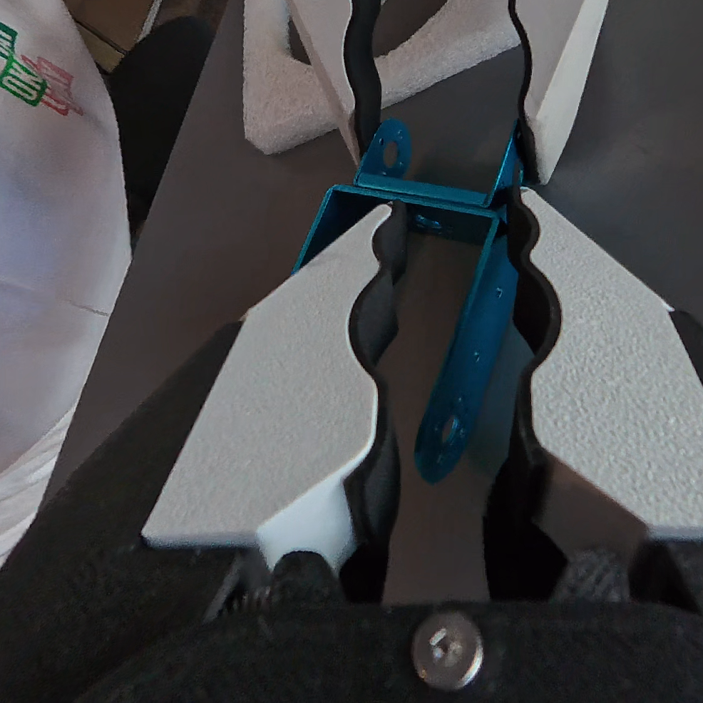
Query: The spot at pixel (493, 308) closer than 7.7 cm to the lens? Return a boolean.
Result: false
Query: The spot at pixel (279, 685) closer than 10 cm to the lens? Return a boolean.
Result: true
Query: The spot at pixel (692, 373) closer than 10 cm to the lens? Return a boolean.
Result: true
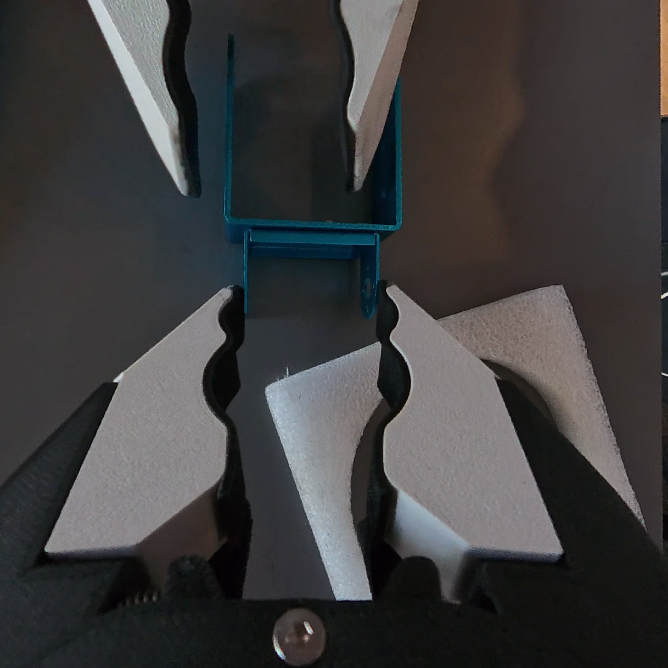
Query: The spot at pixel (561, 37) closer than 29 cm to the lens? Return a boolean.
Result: true
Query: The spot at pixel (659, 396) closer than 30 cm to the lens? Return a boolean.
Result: true
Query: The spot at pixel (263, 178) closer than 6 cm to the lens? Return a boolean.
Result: false
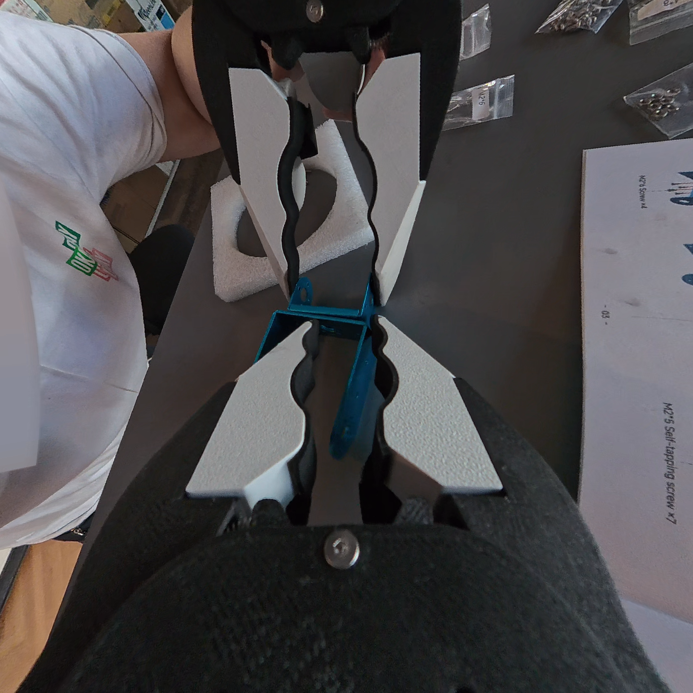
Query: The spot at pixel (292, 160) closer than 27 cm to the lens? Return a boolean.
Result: true
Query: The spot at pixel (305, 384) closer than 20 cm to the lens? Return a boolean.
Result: true
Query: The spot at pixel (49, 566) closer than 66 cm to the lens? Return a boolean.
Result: false
